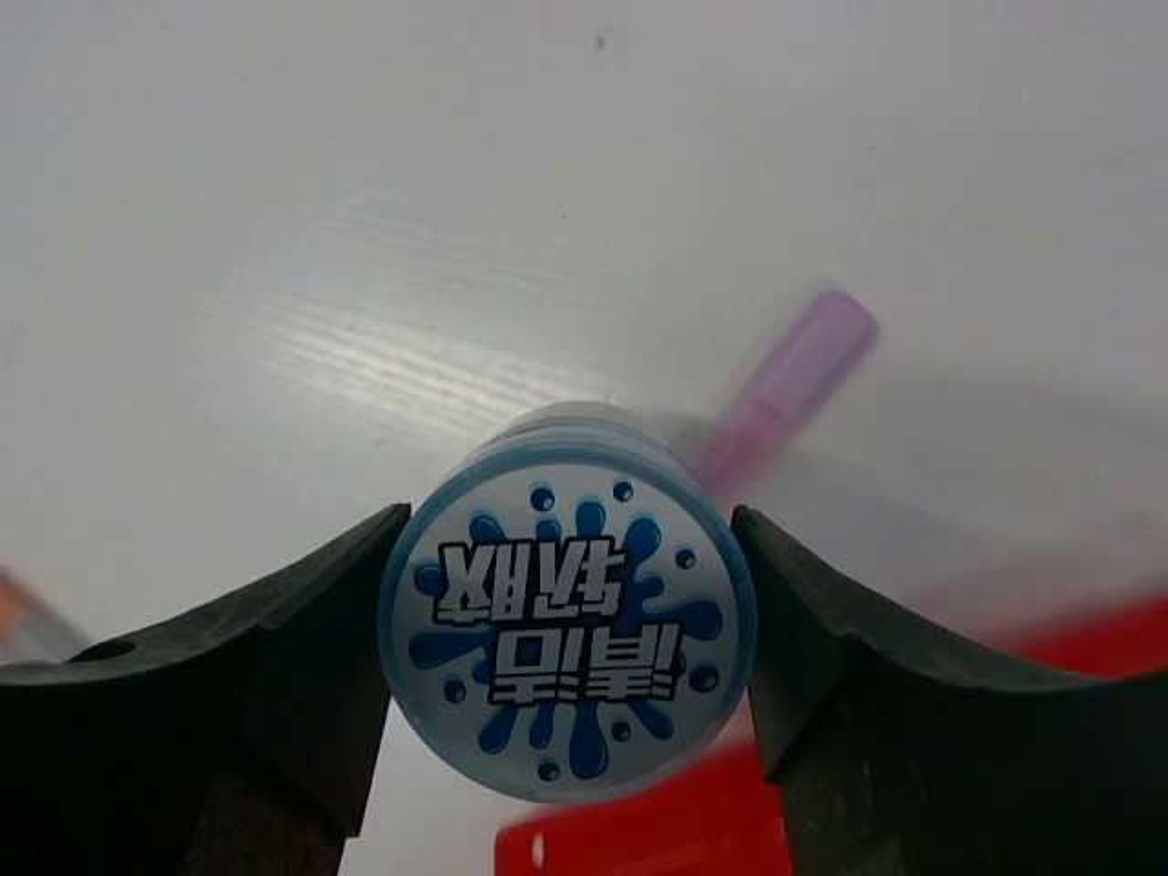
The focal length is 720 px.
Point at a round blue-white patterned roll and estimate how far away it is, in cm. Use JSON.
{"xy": [566, 615], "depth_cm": 11.2}
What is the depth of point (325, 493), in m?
0.26
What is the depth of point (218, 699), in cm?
7.1
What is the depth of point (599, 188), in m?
0.25
